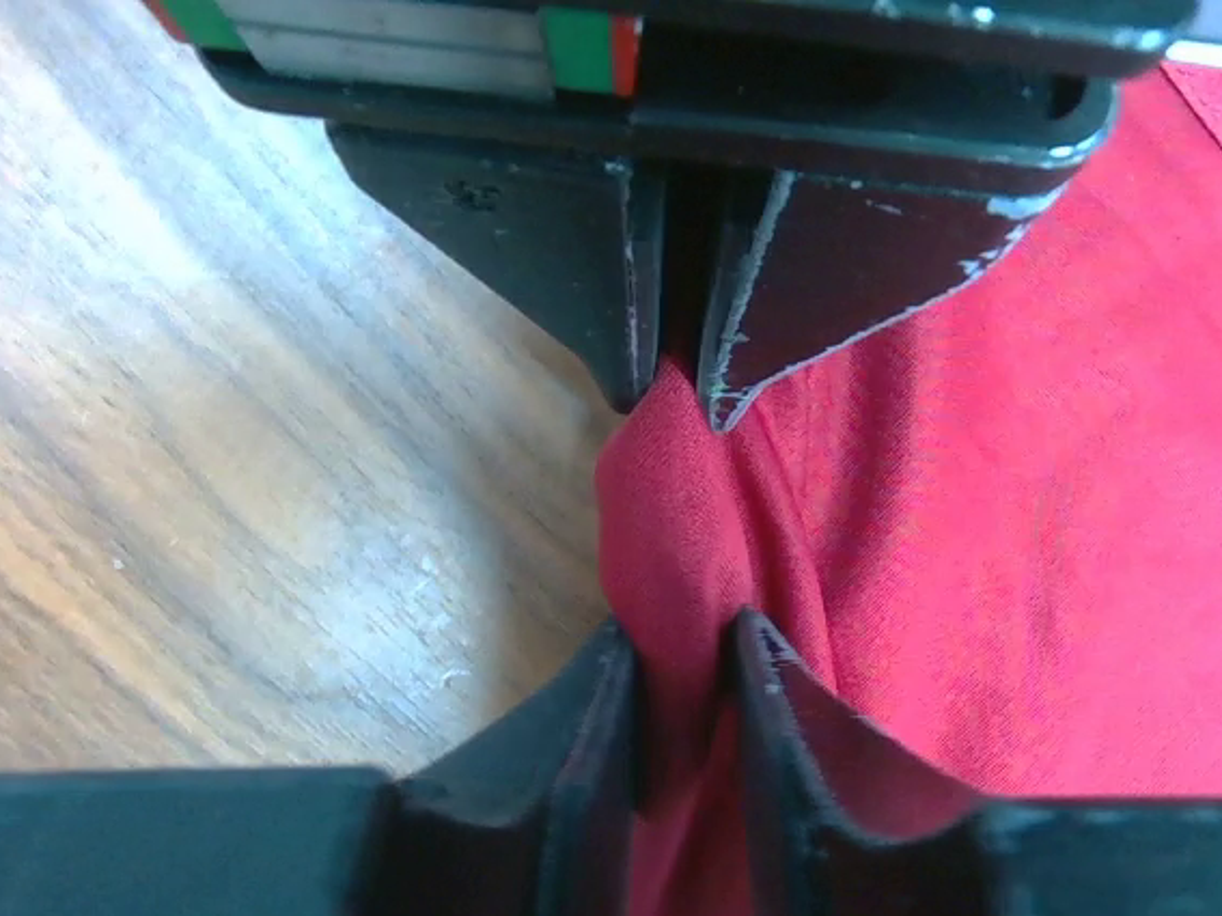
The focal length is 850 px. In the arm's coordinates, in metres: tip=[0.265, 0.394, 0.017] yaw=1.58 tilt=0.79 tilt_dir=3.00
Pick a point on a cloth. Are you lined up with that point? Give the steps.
Cloth: at (1052, 522)
Spot straight below the gripper: (686, 632)
Error right in the image ≈ 0.071 m
Error up in the image ≈ 0.017 m
Image right, in the arm's axes = (cos(yaw), sin(yaw)) = (cos(1.58), sin(1.58)) = (-0.009, 1.000)
Image up, in the arm's axes = (-sin(yaw), cos(yaw)) = (-1.000, -0.009)
Move = error right × image right + error up × image up = 0.071 × (-0.009, 1.000) + 0.017 × (-1.000, -0.009) = (-0.018, 0.071) m
New position = tip + move = (0.265, 0.394) + (-0.018, 0.071) = (0.247, 0.465) m
Length of the move = √((-0.018)² + 0.071²) = 0.073 m
Lined up (within 0.02 m)? 0.073 ≥ 0.02, so no
